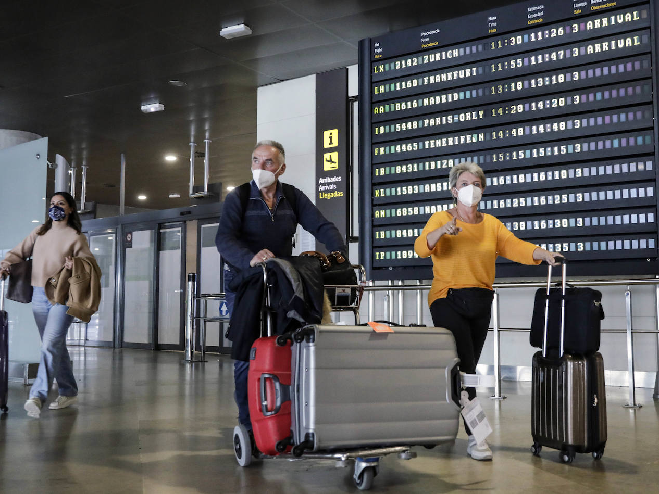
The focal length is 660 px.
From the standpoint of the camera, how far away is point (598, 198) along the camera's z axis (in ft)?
17.3

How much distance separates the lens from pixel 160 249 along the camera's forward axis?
1249 centimetres

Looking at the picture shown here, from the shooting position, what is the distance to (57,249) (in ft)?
16.7

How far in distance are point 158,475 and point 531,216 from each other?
3809 millimetres

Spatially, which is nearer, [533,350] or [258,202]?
[258,202]

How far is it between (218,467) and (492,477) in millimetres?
1279

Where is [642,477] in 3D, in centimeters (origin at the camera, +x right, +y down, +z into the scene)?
(140, 104, 296)

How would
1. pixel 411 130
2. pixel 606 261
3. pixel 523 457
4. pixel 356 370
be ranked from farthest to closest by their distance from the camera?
pixel 411 130 > pixel 606 261 > pixel 523 457 > pixel 356 370

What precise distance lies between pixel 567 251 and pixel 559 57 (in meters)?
1.62

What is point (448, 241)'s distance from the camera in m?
3.41

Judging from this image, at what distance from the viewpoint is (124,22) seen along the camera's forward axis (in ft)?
22.6

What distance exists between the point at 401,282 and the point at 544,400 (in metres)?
3.80

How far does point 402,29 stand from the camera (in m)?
6.49

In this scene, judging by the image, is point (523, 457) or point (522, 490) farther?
point (523, 457)

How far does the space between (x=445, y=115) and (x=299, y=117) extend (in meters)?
2.83

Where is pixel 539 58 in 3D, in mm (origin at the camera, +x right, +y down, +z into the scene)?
(1780, -1596, 5570)

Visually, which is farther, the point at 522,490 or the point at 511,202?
the point at 511,202

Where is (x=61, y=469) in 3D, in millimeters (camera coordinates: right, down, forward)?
(-1252, 1042, 3044)

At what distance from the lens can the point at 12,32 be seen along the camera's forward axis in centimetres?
716

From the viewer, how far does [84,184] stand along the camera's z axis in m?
14.4

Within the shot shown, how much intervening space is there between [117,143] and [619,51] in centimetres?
932

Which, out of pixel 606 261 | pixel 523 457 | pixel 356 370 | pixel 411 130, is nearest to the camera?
pixel 356 370

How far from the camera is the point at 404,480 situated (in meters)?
2.90
